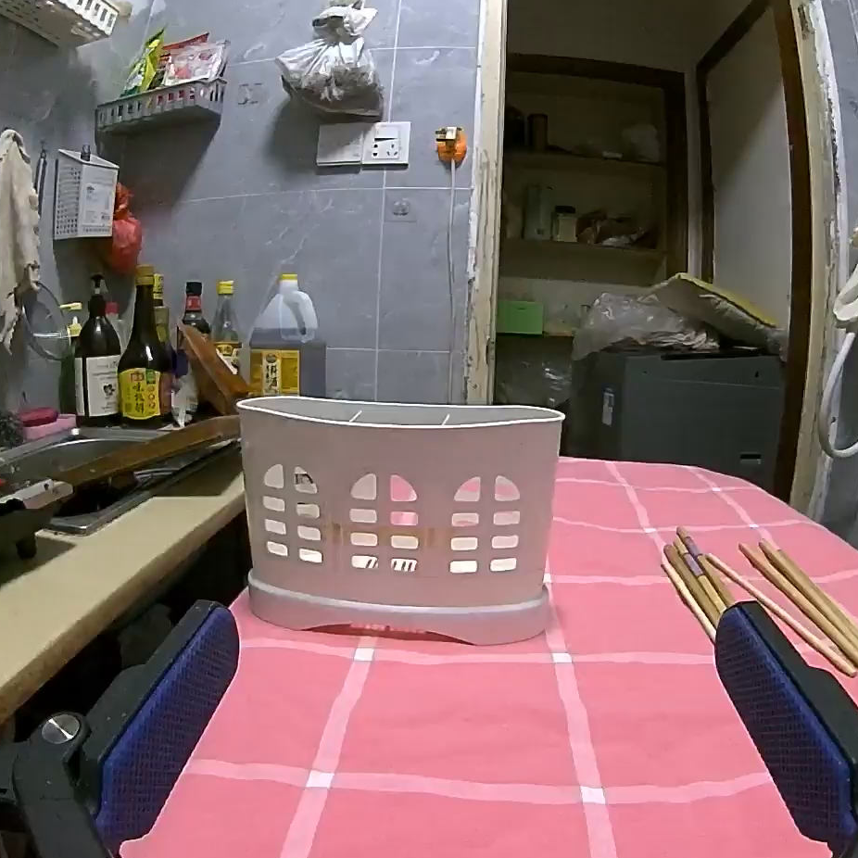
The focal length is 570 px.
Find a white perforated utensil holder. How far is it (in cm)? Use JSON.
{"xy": [409, 520], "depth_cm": 29.9}
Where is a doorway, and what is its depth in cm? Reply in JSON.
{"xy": [655, 72], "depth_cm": 196.5}
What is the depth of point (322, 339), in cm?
100.6
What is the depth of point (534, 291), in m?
2.29
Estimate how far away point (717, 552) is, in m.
0.44
